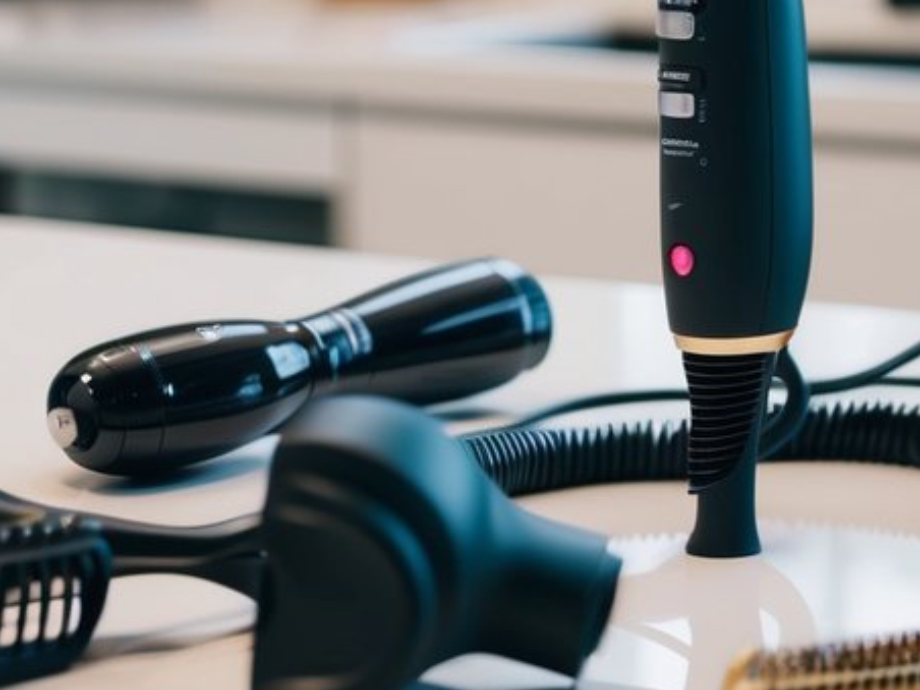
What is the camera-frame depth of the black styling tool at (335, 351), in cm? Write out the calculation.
Edges: (51, 433), (547, 301)
True span across the line of sight ≈ 21.1 cm
Span in the image = sqrt((547 - 51)^2 + (433 - 301)^2) = 513 px
Focal length ≈ 2620 px
Distance = focal length * true span / span in the image = 2620 * 21.1 / 513 = 107.8 cm
